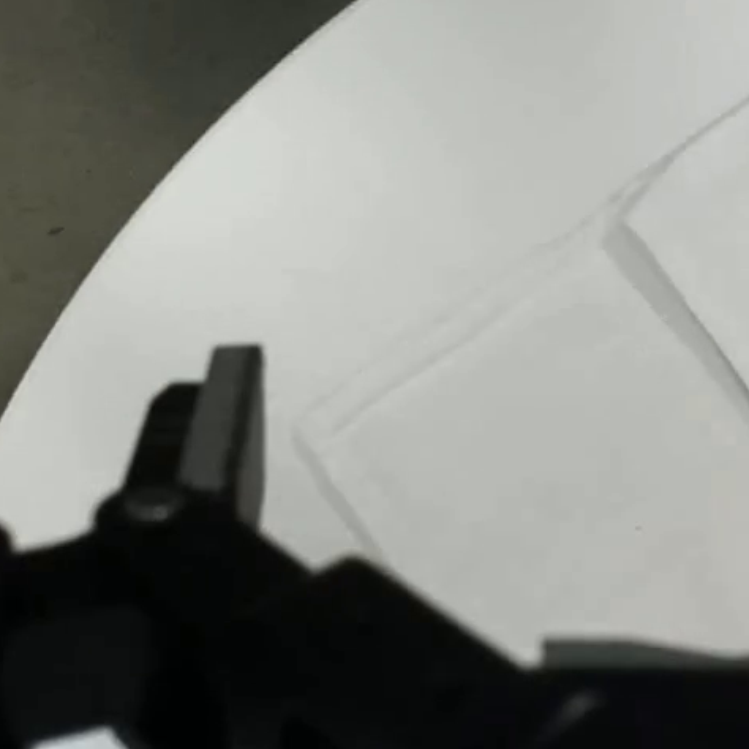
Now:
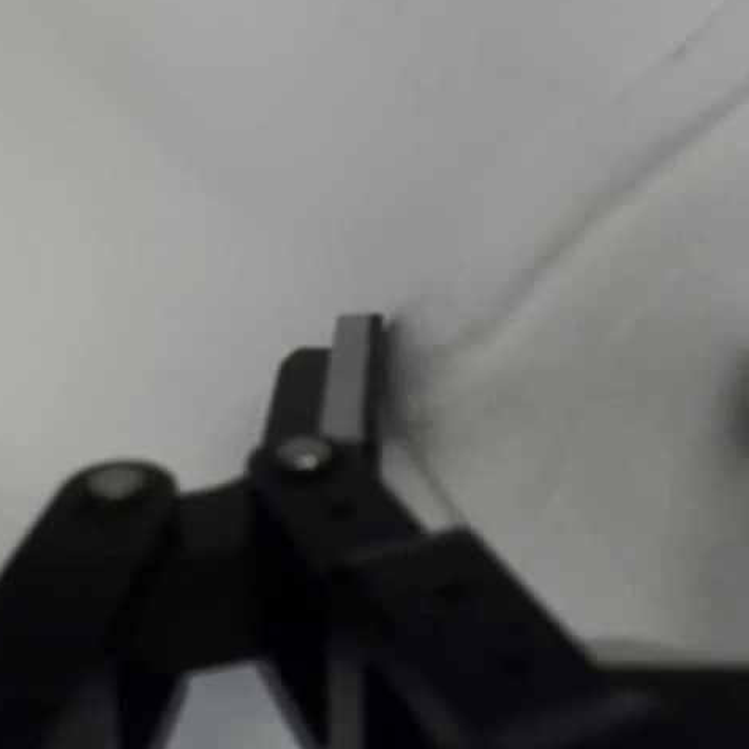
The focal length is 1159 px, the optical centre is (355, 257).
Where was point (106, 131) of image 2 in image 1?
[203, 336]
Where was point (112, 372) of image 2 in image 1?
hidden
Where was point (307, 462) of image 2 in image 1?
on the gripper
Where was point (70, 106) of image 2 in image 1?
[189, 324]
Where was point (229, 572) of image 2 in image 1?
on the gripper
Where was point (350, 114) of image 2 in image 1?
[300, 336]
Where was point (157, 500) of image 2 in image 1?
on the gripper
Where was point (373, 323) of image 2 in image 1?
moved
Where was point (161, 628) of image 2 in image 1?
on the gripper
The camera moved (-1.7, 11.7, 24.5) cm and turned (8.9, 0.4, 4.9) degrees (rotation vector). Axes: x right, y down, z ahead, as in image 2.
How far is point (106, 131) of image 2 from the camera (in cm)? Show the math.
Same point in image 1: (203, 336)
Lens distortion: small
With the camera's turn undone = (203, 336) rotated by (-8.9, -0.4, -4.9) degrees = (206, 534)
Shift in y = 534 - 131 = 403 px
Pixels from centre = 534 - 257 = 277 px
Depth = (focal length × move down - pixels from centre × move ahead) / shift = (1159 × 11.7 - 277 × 24.5) / 403 = (13560.3 - 6786.5) / 403 = 6773.8 / 403 = 16.8 cm
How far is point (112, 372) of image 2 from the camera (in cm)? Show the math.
Same point in image 1: hidden, so can't triangulate
Depth ≈ 16.6 cm
